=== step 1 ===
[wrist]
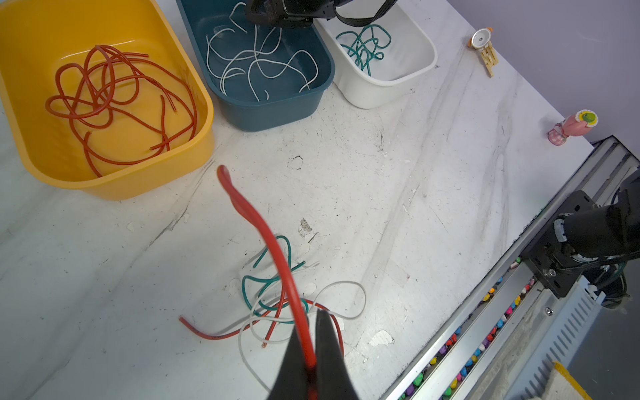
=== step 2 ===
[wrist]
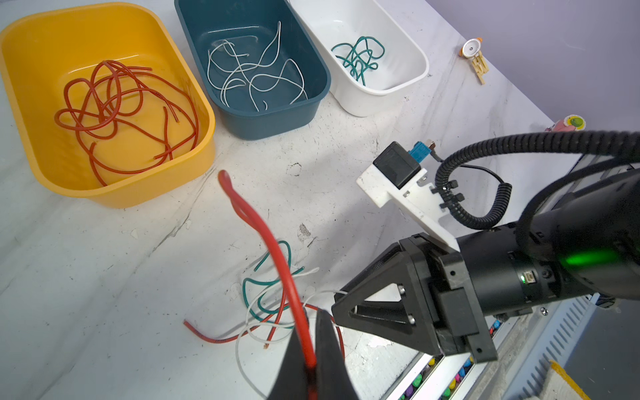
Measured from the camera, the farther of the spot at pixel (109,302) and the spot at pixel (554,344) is the spot at pixel (554,344).
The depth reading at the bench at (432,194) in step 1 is 0.34 meters.
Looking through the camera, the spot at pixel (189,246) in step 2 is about 0.26 meters away.
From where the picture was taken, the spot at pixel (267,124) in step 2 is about 0.29 meters away.
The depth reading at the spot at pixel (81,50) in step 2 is 0.30 meters.
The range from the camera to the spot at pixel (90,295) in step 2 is 0.23 meters.
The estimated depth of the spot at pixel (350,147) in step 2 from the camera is 0.36 meters.
